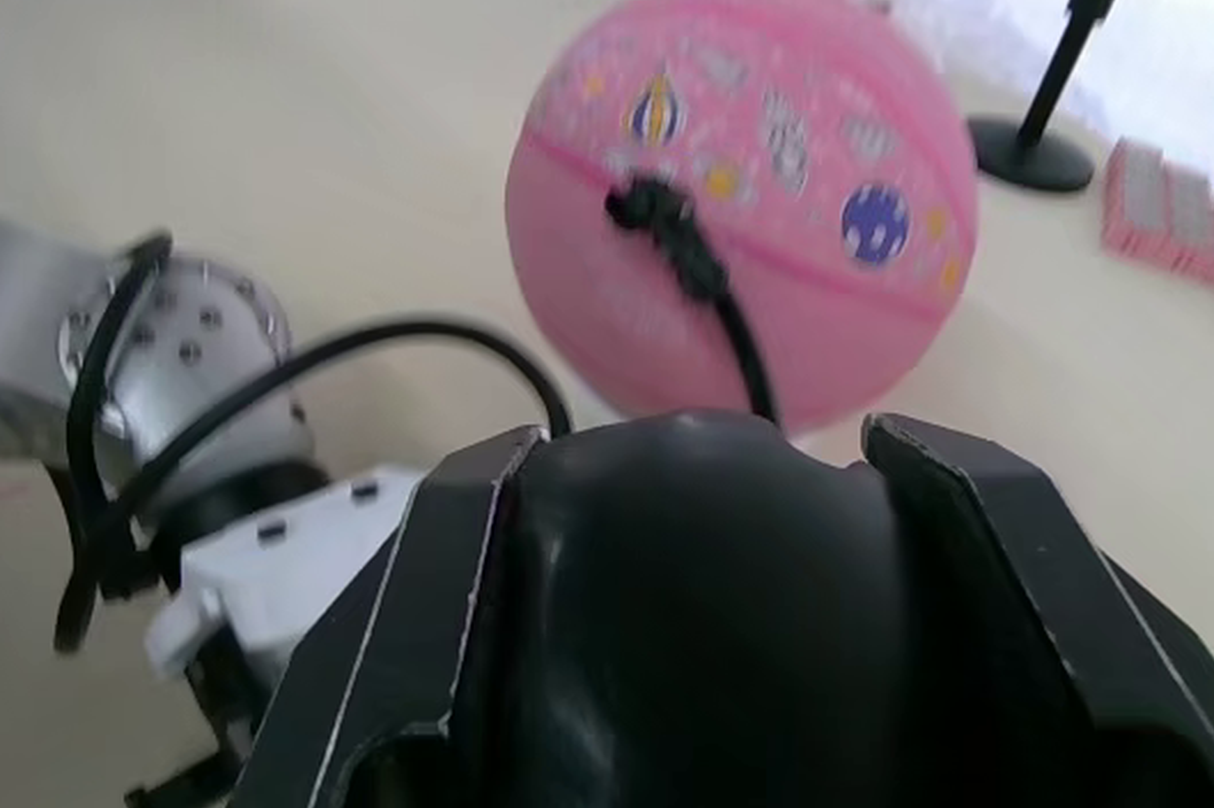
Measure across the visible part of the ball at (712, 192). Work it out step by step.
Real size ≈ 15.7 cm
Endpoints: (510, 170), (976, 221)
Size in the image = sqrt((976 - 510)^2 + (221 - 170)^2) = 469 px
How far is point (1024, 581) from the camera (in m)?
0.063
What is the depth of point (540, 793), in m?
0.062
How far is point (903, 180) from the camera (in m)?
0.273
